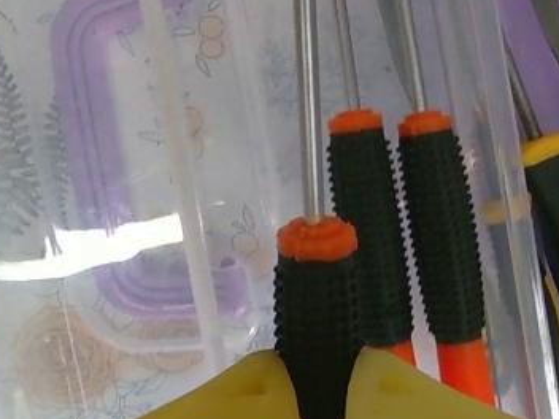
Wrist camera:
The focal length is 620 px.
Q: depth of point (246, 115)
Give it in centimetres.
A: Estimated at 23.5 cm.
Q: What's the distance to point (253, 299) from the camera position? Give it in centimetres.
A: I'd say 24.1 cm.
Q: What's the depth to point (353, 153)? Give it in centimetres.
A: I'd estimate 11.9 cm.
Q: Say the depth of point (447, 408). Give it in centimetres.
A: 7.4 cm or so.
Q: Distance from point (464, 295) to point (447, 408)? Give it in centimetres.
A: Roughly 5.0 cm in a straight line.
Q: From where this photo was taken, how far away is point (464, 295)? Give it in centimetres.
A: Around 12.1 cm.
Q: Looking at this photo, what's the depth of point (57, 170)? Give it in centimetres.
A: Maybe 23.3 cm.
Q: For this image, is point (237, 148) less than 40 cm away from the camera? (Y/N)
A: Y
